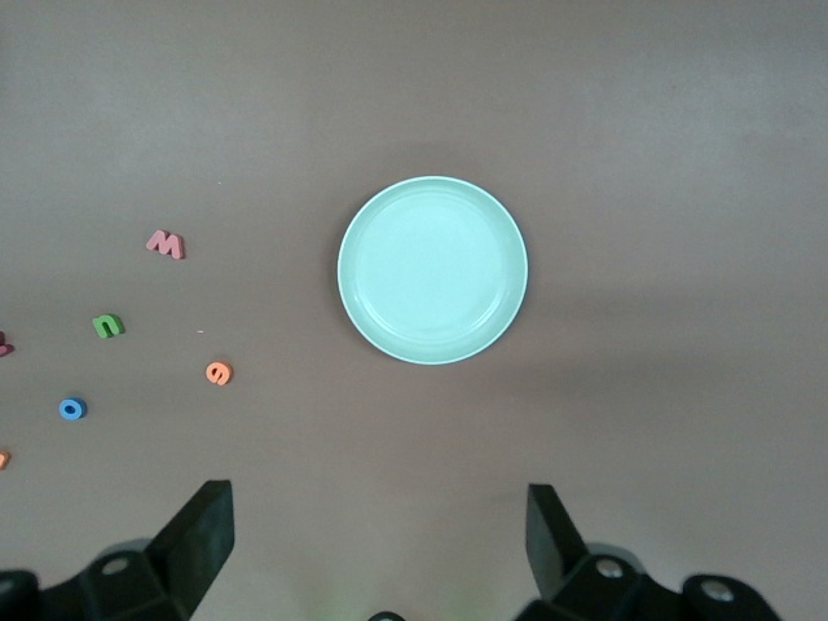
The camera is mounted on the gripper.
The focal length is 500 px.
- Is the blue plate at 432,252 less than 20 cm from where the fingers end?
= No.
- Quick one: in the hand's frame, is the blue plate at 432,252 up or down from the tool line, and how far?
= 8.0 cm up.
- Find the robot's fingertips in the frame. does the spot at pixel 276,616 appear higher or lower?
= Lower.
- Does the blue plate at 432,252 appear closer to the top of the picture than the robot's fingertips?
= Yes.
